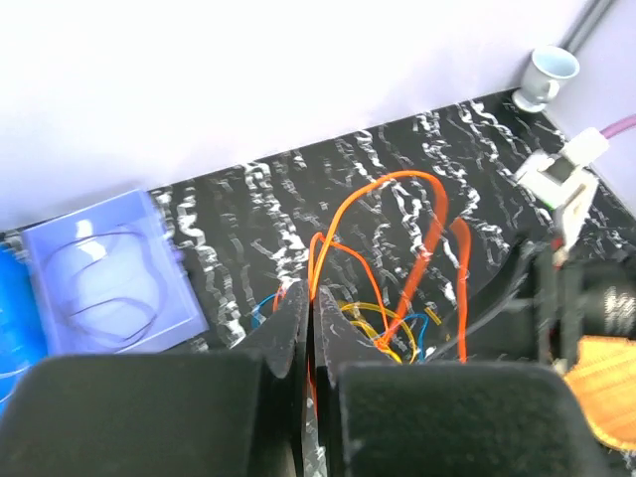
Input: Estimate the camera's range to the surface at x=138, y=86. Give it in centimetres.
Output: 48.3
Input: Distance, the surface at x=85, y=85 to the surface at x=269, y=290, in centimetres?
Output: 35.3
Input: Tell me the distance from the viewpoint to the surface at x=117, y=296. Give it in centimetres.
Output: 56.3
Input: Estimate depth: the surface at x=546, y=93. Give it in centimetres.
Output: 73.1
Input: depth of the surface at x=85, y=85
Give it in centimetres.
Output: 45.4
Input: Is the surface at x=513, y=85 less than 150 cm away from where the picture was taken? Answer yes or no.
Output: yes
